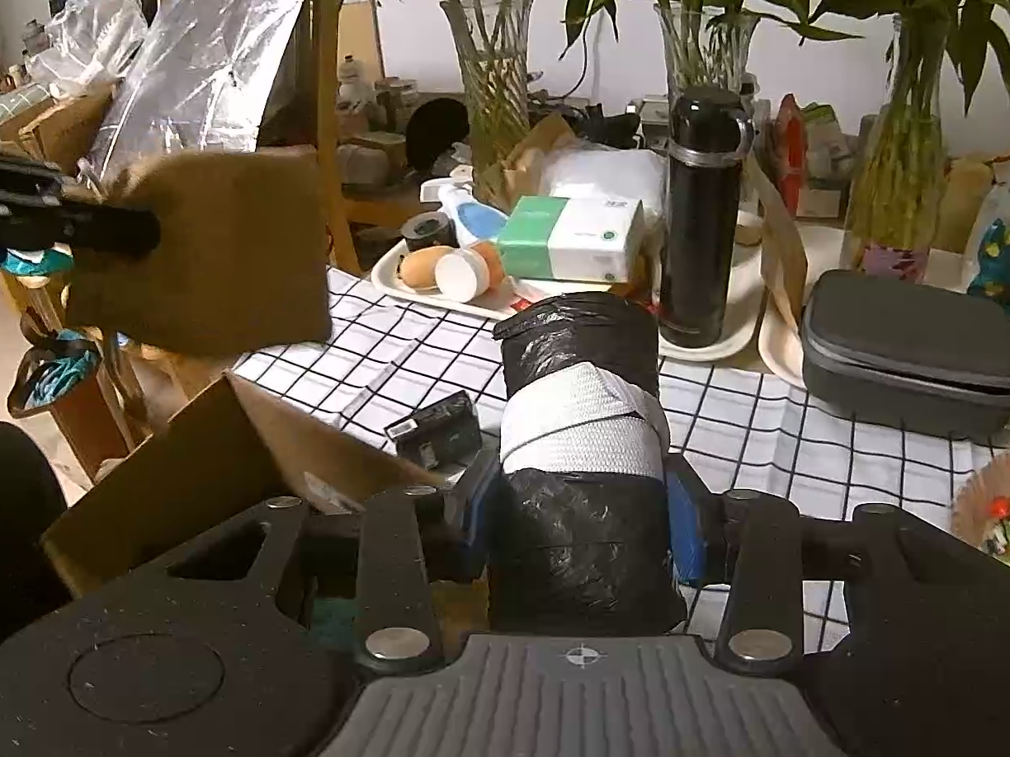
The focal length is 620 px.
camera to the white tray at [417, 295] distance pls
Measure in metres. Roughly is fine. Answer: 0.67 metres
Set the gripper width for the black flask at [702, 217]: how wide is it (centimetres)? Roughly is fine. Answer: 6 centimetres
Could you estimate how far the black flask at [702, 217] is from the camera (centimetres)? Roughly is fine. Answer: 51 centimetres
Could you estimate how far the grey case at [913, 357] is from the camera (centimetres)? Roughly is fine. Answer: 44 centimetres
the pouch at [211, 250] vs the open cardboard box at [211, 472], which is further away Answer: The open cardboard box
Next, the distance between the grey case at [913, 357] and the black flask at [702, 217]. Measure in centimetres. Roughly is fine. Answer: 21 centimetres
